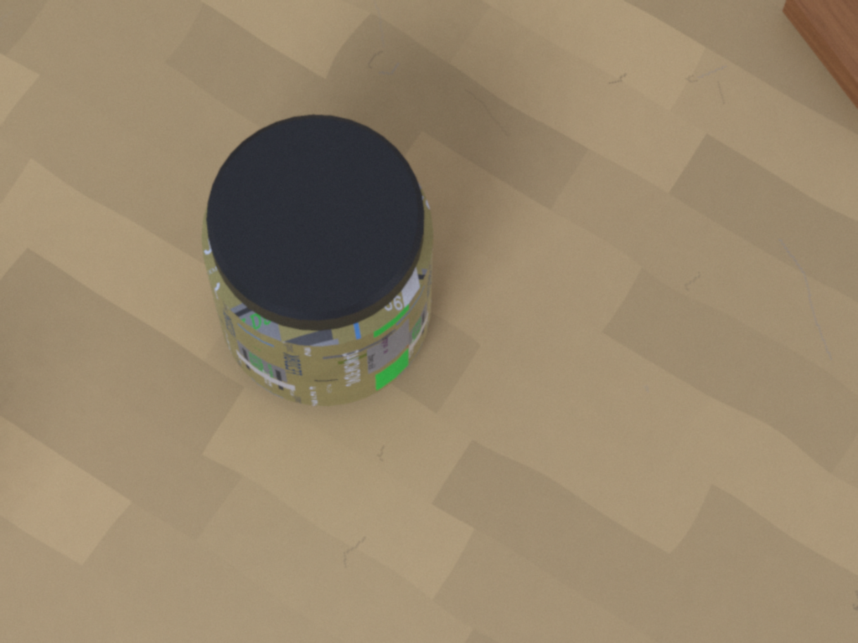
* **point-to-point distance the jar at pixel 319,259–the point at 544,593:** 15 centimetres
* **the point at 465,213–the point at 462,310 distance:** 4 centimetres
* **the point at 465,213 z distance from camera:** 85 centimetres
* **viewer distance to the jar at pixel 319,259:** 75 centimetres
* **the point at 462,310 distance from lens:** 84 centimetres
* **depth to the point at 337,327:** 75 centimetres
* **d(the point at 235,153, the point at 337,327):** 6 centimetres
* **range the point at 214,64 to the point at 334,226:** 14 centimetres
